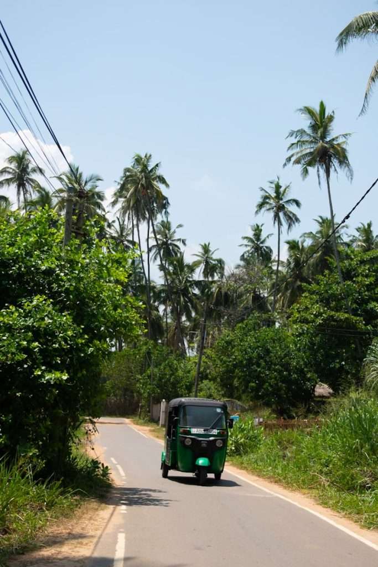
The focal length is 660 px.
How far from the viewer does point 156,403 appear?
2370 inches

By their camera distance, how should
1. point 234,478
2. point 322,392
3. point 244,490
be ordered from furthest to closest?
point 322,392 > point 234,478 > point 244,490

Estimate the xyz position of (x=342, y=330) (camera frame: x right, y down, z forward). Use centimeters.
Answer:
(854, 260, 3697)

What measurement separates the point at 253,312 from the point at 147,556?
4675 centimetres

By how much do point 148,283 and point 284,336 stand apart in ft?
70.3

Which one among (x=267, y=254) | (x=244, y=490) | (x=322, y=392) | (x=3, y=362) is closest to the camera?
(x=3, y=362)

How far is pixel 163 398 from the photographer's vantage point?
58031 millimetres

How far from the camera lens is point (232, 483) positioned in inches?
729

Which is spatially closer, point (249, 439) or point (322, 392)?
point (249, 439)

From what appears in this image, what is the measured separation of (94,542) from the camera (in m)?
9.09

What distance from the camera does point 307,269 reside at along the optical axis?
57188 millimetres

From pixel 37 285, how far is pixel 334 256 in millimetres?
42430

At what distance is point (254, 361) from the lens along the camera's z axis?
132 ft

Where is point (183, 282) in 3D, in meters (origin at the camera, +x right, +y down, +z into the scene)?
(-0.56, -0.08, 67.50)

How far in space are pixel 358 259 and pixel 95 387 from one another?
2831 centimetres

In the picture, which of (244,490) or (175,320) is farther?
(175,320)

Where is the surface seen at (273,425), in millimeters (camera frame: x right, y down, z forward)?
(3347, 5647, 26406)

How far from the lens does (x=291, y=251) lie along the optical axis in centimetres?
5950

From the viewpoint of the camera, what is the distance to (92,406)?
14.1 metres

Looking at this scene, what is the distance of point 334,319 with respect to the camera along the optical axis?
121ft

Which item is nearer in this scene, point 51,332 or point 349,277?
point 51,332

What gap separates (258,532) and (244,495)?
5230 mm

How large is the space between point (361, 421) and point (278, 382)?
23.2 m
